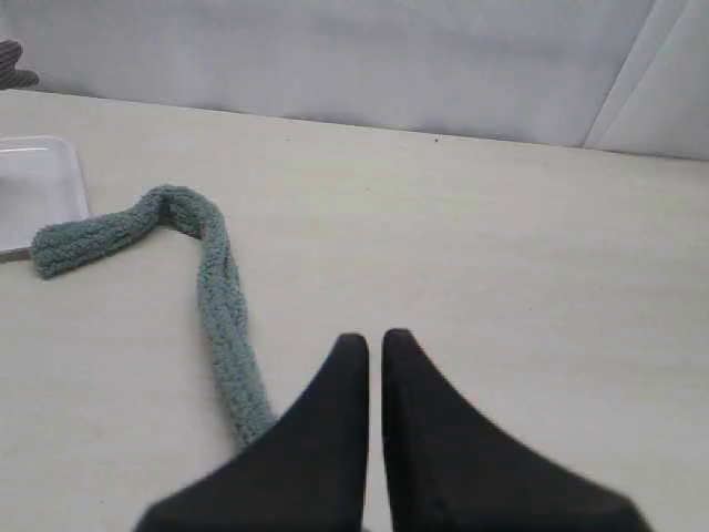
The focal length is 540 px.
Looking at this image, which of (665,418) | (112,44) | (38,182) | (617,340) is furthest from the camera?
(112,44)

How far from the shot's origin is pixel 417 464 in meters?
0.067

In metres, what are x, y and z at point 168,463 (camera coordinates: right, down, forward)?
(-0.099, 0.117, 0.295)

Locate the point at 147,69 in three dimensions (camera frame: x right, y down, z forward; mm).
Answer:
(-247, -211, 662)

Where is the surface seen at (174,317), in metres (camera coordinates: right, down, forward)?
(-0.125, 0.051, 0.383)

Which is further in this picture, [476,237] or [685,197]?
[685,197]

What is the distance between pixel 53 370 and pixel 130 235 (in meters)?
0.137

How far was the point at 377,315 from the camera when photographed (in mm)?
416

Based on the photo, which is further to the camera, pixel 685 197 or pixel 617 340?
pixel 685 197

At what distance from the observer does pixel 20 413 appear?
0.306 metres

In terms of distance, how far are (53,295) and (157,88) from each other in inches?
14.62

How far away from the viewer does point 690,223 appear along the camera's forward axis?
2.022 ft

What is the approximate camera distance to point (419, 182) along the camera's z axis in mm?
603

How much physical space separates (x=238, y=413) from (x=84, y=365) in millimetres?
112

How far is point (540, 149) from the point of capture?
0.732 meters

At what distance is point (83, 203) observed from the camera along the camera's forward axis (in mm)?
468

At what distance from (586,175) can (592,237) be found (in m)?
0.154

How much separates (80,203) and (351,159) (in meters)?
0.286

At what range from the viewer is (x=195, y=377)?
34.4 centimetres

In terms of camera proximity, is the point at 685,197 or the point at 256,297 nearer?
the point at 256,297

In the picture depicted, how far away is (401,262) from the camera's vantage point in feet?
1.561

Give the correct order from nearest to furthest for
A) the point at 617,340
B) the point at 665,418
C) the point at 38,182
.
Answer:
the point at 665,418, the point at 617,340, the point at 38,182

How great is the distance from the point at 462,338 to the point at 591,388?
0.094 meters
